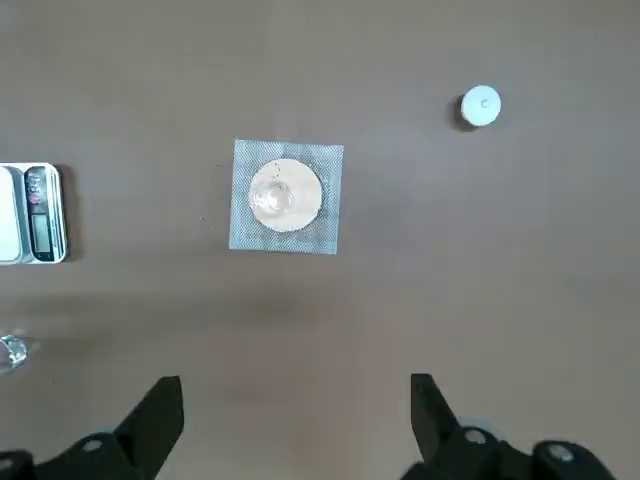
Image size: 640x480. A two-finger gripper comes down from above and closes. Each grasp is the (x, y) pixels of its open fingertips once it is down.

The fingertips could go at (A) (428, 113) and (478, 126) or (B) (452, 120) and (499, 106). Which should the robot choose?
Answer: B

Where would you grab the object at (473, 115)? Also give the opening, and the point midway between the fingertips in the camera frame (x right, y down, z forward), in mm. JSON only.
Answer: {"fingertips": [[462, 87], [488, 131]], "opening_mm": 71, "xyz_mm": [215, -184, 538]}

